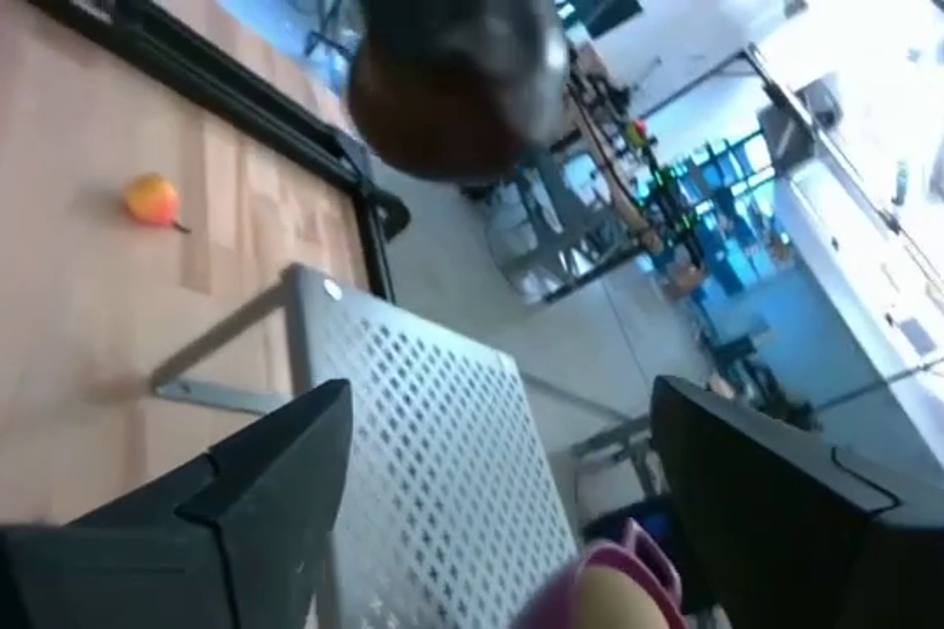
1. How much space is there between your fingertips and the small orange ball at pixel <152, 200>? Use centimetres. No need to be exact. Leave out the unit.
36
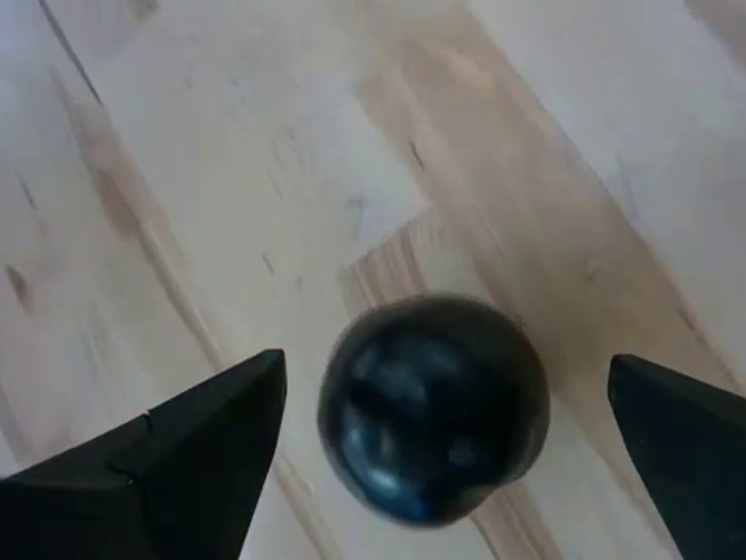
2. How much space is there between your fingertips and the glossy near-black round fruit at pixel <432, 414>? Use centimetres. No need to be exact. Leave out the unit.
1
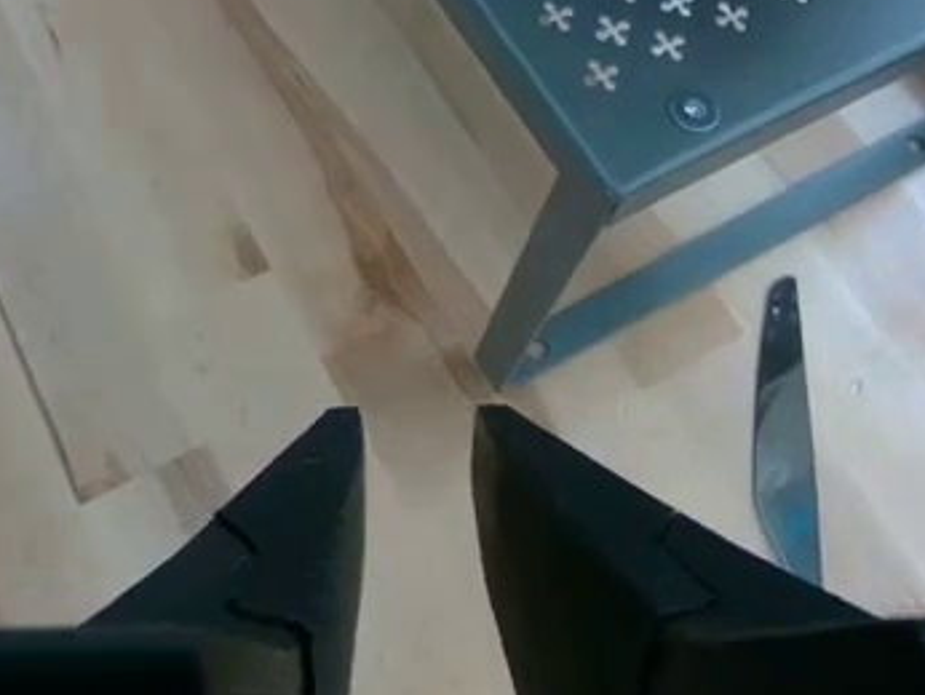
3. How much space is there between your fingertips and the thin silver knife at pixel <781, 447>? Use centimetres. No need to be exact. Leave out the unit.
21
